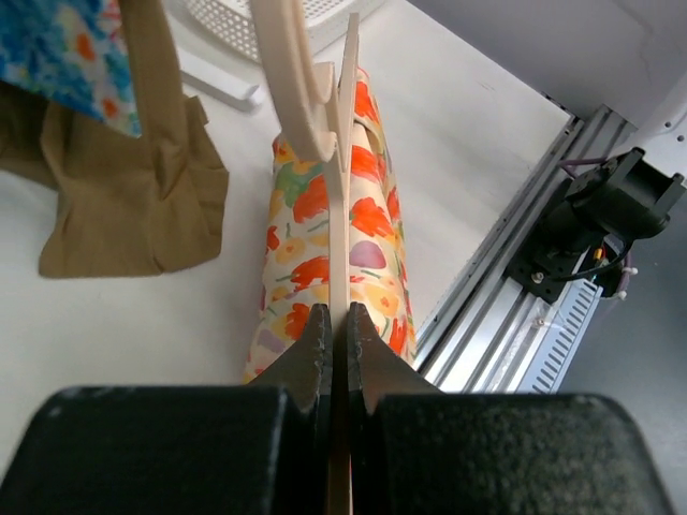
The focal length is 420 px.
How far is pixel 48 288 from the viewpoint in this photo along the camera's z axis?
1.296ft

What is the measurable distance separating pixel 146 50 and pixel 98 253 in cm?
19.8

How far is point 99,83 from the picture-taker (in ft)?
0.851

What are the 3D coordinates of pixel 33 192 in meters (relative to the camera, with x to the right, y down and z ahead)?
(-0.323, -0.068, 0.432)

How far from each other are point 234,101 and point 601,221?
0.452 metres

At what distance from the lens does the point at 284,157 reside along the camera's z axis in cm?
33.1

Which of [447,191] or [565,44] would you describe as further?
[565,44]

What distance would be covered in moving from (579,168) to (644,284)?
0.617ft

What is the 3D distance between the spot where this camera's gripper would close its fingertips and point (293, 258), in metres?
0.126

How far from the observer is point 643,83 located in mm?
645

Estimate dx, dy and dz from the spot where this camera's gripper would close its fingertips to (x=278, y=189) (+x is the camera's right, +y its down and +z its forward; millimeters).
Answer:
(-49, -70, 168)

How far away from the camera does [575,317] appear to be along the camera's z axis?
0.504m

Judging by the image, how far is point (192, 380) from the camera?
386 millimetres

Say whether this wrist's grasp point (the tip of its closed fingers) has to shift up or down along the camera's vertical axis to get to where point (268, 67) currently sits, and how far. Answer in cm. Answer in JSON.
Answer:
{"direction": "up", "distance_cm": 5.0}

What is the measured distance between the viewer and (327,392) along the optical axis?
0.075m

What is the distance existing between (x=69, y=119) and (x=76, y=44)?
0.532ft

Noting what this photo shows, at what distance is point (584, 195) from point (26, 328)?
565mm

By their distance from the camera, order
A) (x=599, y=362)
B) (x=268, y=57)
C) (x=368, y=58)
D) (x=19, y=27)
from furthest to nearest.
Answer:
(x=368, y=58)
(x=599, y=362)
(x=19, y=27)
(x=268, y=57)

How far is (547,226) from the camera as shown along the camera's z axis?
53.0 cm

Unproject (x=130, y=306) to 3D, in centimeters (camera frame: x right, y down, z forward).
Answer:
(-20.8, 4.7, 40.4)

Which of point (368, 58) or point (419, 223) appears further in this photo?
point (368, 58)

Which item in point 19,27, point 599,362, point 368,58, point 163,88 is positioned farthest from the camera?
point 368,58

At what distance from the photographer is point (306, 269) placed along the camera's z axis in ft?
0.839

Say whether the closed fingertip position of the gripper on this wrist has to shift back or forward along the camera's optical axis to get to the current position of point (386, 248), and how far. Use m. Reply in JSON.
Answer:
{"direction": "forward", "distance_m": 0.116}

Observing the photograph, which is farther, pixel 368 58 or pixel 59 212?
pixel 368 58

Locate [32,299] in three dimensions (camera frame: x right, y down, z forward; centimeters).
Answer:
(-29.2, 3.9, 38.8)

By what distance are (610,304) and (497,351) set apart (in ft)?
0.596
